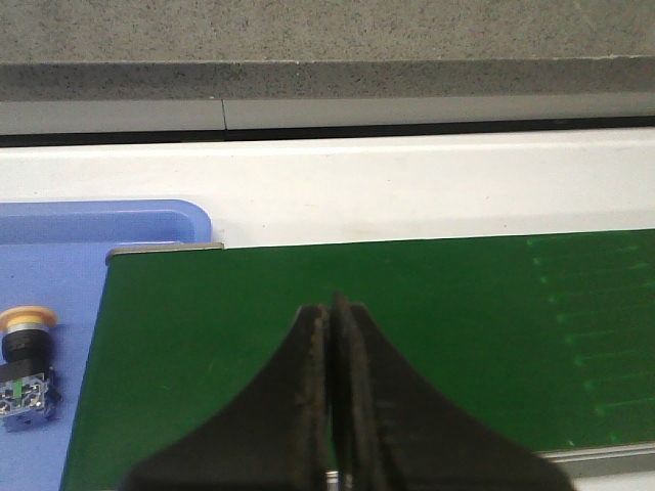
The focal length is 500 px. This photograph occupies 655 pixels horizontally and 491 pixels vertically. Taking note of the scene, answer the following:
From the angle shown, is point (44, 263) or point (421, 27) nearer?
point (44, 263)

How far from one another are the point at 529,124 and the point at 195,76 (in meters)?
0.351

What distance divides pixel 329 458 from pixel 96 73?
398 mm

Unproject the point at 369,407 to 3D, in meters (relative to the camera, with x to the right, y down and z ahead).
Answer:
(0.006, 0.026, 0.072)

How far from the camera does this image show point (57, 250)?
0.419 m

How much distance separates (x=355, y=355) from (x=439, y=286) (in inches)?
10.17

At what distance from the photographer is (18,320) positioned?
34.8 centimetres

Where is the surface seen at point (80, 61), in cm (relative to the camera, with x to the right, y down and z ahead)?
(-21.1, -13.7, 43.1)

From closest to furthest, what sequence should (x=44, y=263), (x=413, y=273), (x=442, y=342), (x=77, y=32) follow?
(x=442, y=342) < (x=413, y=273) < (x=44, y=263) < (x=77, y=32)

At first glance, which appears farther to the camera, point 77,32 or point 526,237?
point 77,32

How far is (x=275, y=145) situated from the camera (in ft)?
1.691

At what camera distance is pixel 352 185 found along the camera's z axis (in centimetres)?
48.5

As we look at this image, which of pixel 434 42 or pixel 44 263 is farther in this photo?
pixel 434 42

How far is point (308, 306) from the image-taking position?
0.115 m

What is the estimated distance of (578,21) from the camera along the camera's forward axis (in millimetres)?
503

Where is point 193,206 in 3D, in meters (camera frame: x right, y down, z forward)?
(-0.113, -0.014, 0.421)

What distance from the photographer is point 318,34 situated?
18.66 inches

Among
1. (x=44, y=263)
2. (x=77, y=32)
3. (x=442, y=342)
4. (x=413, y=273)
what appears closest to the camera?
(x=442, y=342)

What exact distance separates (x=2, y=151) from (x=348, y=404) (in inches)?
20.74

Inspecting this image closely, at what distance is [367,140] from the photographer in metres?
0.524

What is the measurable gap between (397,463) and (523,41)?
19.66 inches

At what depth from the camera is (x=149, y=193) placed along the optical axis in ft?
1.531

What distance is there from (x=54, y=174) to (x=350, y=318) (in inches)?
18.11
